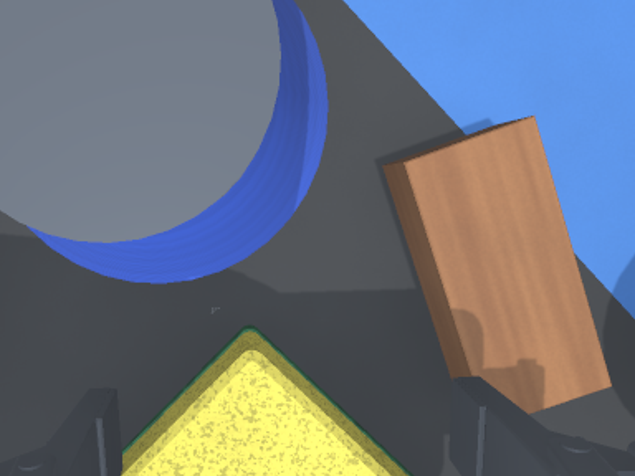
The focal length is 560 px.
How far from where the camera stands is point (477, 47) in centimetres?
15.2

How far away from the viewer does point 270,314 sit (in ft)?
0.49

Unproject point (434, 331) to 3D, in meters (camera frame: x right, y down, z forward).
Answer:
(0.031, 0.025, 0.157)

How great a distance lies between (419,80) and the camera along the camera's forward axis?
15.0cm

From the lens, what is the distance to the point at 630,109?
159mm

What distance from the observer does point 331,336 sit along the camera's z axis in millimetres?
153

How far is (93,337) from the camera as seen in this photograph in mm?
144

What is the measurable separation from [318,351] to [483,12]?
9.6 cm

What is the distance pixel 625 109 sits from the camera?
0.16m

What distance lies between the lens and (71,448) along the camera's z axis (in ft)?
0.32

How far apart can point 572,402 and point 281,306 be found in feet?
0.28

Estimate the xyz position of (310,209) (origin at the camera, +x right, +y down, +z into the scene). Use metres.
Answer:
(-0.002, -0.007, 0.149)
